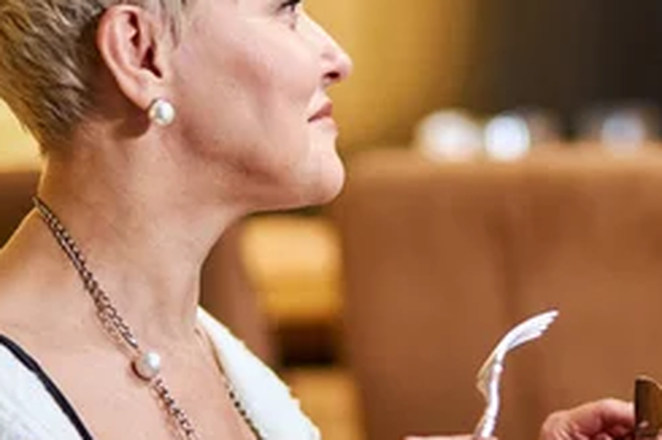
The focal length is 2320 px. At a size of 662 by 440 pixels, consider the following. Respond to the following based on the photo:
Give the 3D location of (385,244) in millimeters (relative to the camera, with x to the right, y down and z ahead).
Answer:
(82, 37, 3523)

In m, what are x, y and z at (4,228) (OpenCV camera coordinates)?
(-0.44, 0.01, 3.17)

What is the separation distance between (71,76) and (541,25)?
545 centimetres

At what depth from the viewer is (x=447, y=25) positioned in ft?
24.0

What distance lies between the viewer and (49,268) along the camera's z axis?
6.02 ft

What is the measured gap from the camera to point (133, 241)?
186 cm

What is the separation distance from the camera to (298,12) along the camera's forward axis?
1.90 m

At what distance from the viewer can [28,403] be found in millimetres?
1685

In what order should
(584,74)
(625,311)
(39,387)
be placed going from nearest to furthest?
(39,387) → (625,311) → (584,74)

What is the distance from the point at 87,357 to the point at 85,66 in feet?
0.75

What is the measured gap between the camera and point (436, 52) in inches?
288

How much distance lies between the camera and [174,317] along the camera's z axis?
192 centimetres

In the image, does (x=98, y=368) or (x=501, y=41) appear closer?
(x=98, y=368)

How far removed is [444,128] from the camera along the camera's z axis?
20.5 ft

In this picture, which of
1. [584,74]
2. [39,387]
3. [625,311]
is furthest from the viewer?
[584,74]

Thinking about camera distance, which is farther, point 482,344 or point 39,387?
point 482,344

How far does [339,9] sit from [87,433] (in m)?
5.72

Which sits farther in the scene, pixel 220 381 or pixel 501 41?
pixel 501 41

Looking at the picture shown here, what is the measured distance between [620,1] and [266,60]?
5.37 m

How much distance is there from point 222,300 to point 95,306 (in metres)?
1.43

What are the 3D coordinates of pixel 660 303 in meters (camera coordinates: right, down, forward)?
(0.49, 0.12, 3.42)

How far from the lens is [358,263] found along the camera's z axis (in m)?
3.55

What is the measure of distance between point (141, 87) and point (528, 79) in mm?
5474
